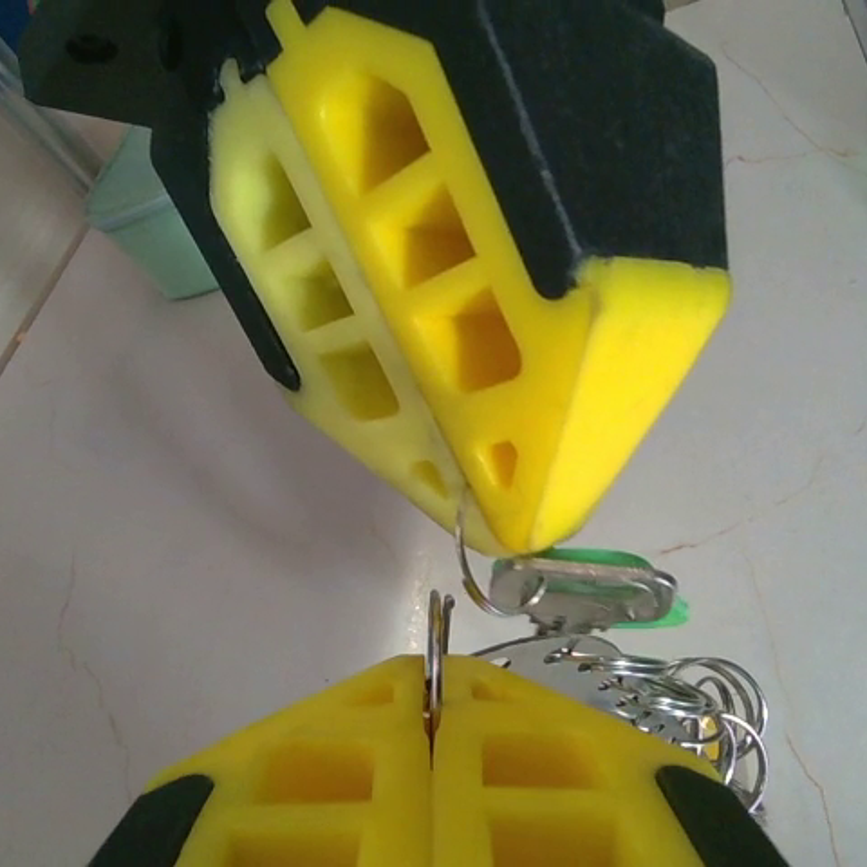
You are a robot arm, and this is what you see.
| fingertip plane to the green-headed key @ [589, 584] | 10 mm |
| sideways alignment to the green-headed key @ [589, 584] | Right by 21 mm |
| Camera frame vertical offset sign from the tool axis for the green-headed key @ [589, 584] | Up |
